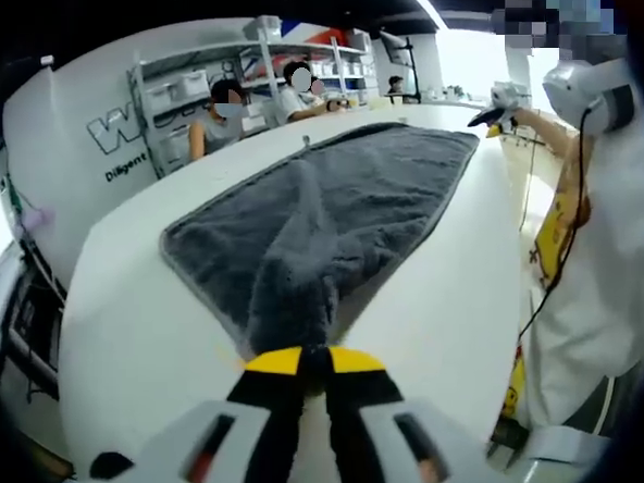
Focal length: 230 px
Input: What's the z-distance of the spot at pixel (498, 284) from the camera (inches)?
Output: Somewhere near 5.2 in.
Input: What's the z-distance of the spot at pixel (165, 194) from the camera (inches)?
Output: Somewhere near 21.6 in.
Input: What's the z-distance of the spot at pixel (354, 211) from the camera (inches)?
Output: Somewhere near 9.4 in.
